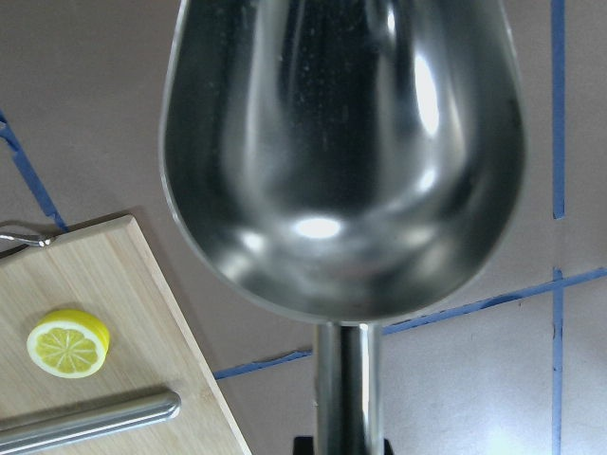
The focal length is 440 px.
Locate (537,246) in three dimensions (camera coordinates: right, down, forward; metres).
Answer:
(0.208, 0.019, 0.392)

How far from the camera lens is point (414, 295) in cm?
10.1

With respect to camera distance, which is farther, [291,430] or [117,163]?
[291,430]

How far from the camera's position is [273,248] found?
0.343 ft

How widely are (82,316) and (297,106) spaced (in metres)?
0.303

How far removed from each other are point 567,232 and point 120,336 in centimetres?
39.8

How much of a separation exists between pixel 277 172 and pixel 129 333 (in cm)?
31.1

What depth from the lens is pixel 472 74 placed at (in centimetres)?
12.6

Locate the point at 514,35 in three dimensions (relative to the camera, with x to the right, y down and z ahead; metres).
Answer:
(0.149, -0.135, 0.310)

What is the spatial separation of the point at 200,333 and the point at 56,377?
0.419ft

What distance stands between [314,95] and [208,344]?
12.61 inches

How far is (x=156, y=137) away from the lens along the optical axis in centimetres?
31.6

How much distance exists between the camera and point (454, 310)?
16.29 inches

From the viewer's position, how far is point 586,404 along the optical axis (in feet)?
1.613

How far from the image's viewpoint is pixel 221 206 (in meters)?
0.109

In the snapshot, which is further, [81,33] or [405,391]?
[405,391]

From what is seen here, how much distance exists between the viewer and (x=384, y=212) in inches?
4.62

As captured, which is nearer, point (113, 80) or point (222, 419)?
point (113, 80)

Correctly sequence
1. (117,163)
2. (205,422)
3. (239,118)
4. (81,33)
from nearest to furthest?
(239,118)
(81,33)
(117,163)
(205,422)

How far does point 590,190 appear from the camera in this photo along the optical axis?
37.2 centimetres

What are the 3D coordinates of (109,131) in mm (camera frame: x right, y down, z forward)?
(-138, -67, 311)

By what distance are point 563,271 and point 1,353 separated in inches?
19.64

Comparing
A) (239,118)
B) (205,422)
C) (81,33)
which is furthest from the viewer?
(205,422)
